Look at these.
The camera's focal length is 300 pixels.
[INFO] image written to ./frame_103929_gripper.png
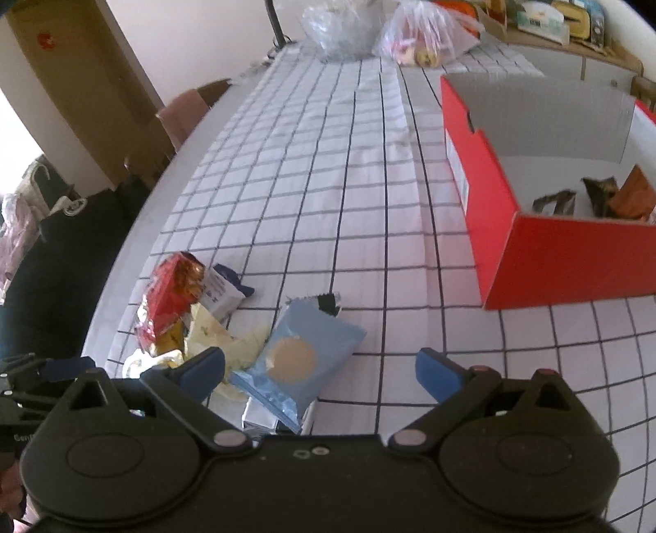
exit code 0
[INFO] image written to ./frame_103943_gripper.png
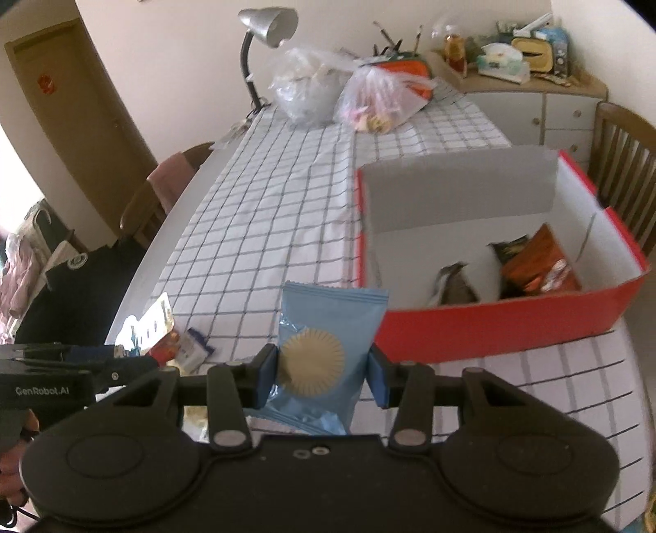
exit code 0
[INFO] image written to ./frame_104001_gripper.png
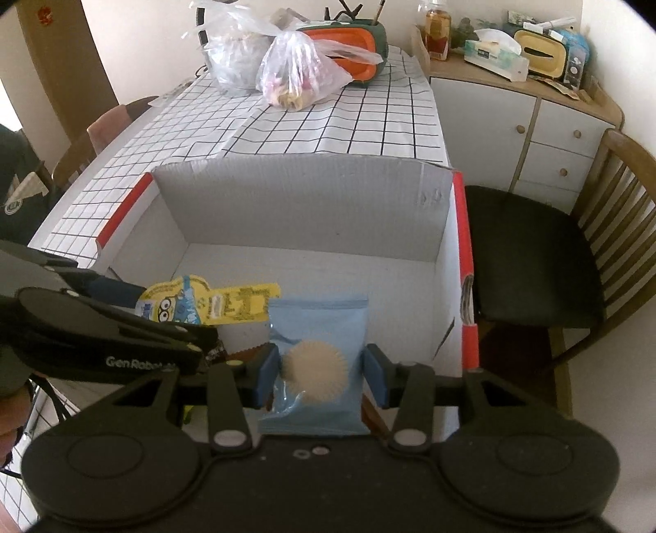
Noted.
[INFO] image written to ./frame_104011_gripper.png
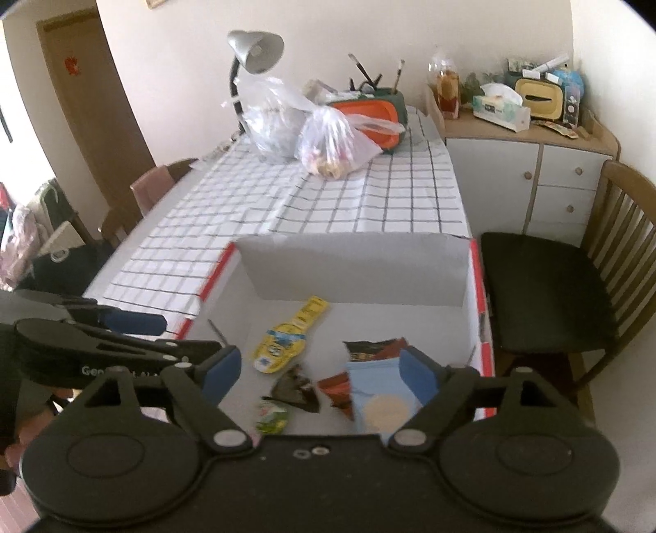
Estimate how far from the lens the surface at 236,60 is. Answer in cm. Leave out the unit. 74
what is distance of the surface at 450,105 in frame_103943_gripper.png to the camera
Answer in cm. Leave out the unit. 65
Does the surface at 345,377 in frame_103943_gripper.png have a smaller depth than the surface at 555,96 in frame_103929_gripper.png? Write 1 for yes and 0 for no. 1
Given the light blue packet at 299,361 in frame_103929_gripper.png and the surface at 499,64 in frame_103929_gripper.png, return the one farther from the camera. surface at 499,64 in frame_103929_gripper.png
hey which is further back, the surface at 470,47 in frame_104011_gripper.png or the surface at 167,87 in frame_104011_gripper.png surface at 167,87 in frame_104011_gripper.png
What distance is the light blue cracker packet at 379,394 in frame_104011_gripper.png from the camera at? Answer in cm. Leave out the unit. 23
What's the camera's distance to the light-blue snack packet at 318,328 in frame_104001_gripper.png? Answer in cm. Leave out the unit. 14
